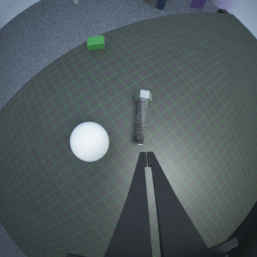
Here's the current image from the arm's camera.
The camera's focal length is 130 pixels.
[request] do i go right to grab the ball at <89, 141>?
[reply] No.
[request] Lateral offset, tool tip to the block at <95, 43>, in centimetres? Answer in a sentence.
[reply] With respect to the gripper tips, the lateral displacement of the block at <95, 43> is 8.9 centimetres left.
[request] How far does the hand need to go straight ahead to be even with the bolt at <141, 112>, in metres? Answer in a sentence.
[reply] The forward offset of the bolt at <141, 112> from the gripper's fingertips along the gripper's axis is 0.099 metres.
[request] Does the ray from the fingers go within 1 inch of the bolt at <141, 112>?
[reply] Yes.
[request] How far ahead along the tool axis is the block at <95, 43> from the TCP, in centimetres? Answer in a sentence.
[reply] Along the tool axis, the block at <95, 43> sits beyond the tool tip by 19.7 centimetres.
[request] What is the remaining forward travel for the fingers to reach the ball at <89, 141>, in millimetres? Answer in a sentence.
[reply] Projected onto the approach axis, the distance from the fingertips to the ball at <89, 141> comes to 35 millimetres.
